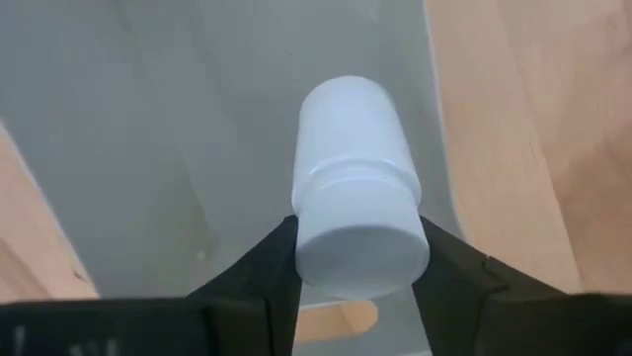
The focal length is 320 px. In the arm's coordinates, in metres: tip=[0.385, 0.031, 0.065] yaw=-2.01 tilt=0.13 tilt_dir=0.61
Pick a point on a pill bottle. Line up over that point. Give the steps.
Pill bottle: pixel (355, 188)
Spot straight below the gripper: (345, 231)
Offset right in the picture ~ 0.002 m
Offset up in the picture ~ 0.023 m
Picture right, in the arm's axes = (cos(yaw), sin(yaw)) = (cos(-2.01), sin(-2.01)) = (-0.425, -0.905)
Picture up, in the arm's axes = (-sin(yaw), cos(yaw)) = (0.905, -0.425)
Move = offset right * picture right + offset up * picture up = 0.002 * (-0.425, -0.905) + 0.023 * (0.905, -0.425) = (0.020, -0.012) m
Goal = tip + move = (0.385, 0.031) + (0.020, -0.012) = (0.405, 0.019) m
Length of the move = sqrt(0.020**2 + (-0.012)**2) = 0.023 m
Lined up already (within 0.02 m)? 0.023 >= 0.02, so no
